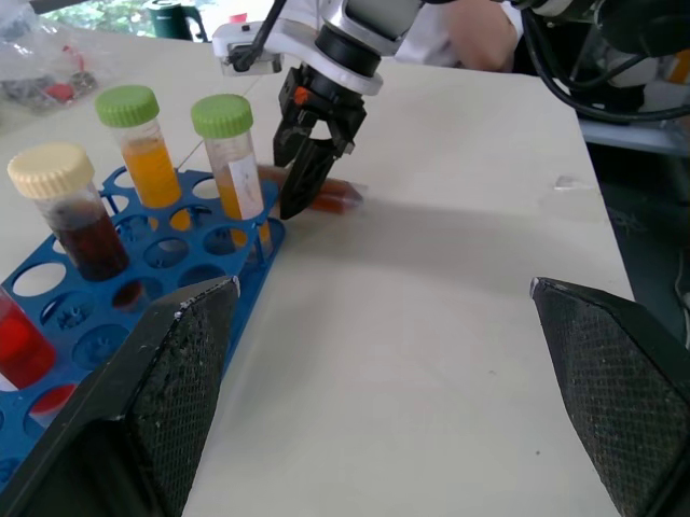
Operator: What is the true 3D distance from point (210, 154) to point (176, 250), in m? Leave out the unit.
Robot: 0.066
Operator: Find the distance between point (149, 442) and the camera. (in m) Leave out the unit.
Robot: 0.060
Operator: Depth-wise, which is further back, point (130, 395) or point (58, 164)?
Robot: point (58, 164)
